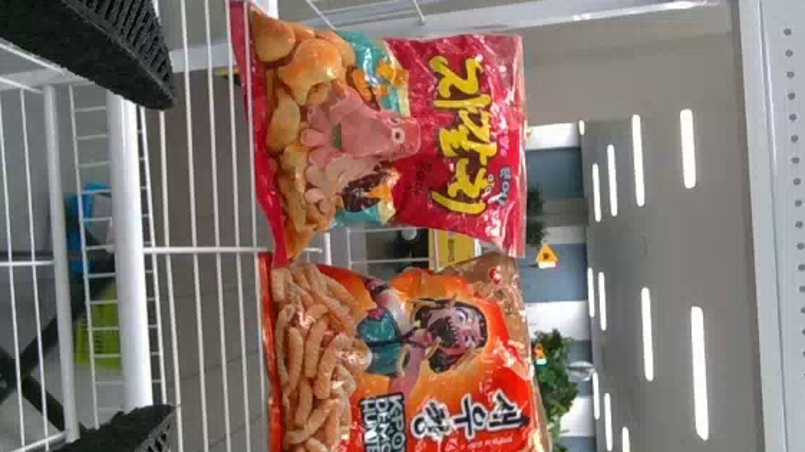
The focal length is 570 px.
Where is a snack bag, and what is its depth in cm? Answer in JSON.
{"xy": [380, 131], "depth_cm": 36.9}
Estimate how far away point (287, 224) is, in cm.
38.2
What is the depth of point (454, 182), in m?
0.402
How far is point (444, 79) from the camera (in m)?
0.407
